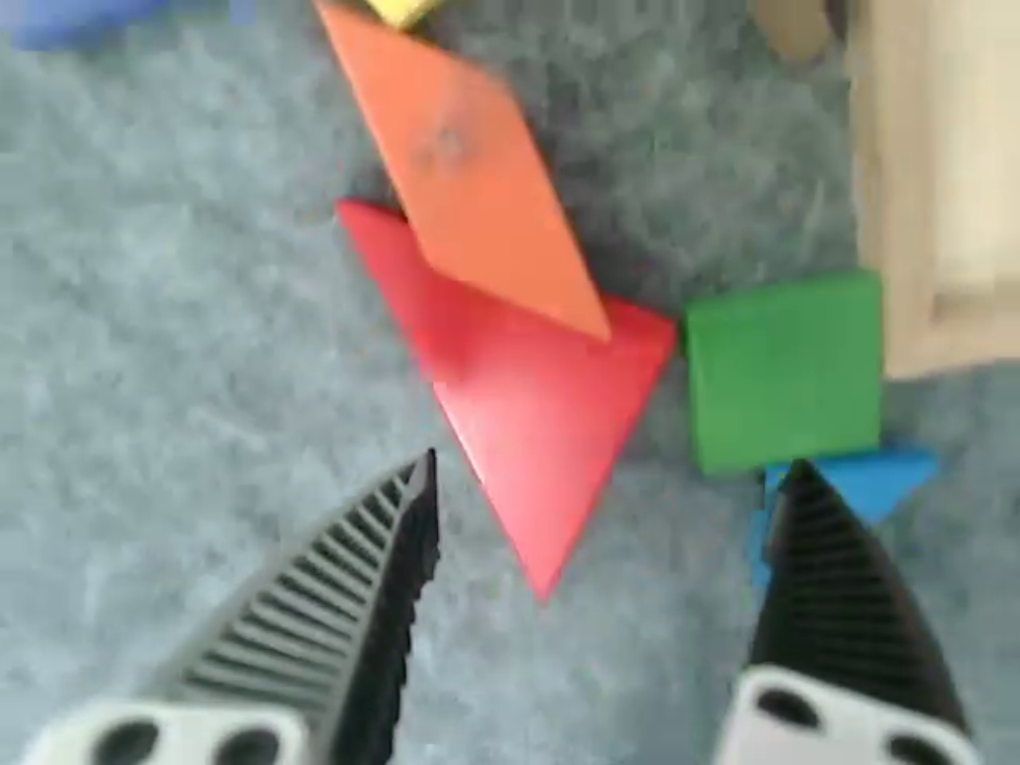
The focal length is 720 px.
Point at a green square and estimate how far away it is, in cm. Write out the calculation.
Position in the image: (783, 368)
Edges: (688, 386), (882, 357)
Span in pixels = √((882 - 688)² + (386 - 357)²) = 196 px
Physical span ≈ 3.7 cm
Distance = focal length × physical span / span in pixels = 720 × 3.7 / 196 = 13.6 cm
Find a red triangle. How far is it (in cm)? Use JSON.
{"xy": [534, 405], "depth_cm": 13.9}
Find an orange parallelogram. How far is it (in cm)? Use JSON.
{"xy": [470, 168], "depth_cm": 12.5}
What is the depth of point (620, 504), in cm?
16.0
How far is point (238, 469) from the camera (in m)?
0.158
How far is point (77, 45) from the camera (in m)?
0.127
